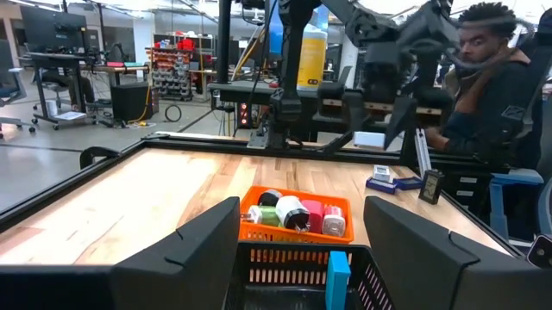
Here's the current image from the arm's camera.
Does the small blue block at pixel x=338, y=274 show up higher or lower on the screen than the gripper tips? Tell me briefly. The small blue block at pixel x=338, y=274 is lower in the picture.
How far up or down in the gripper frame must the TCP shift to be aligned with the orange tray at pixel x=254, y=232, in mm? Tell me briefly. Offset is 144 mm down.
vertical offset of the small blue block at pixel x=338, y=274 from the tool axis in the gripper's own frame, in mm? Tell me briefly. Shift 137 mm down.
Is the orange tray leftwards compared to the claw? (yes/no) Yes
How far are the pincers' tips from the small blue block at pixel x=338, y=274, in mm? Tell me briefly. Something like 183 mm.
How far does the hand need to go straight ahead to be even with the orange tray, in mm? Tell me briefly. About 189 mm along the axis.
